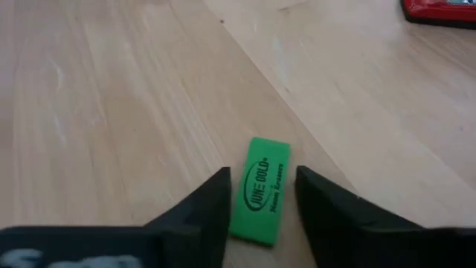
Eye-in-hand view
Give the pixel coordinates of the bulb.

I don't see the bulb anywhere in the frame.

width of the small green eraser?

approx. 18 millimeters

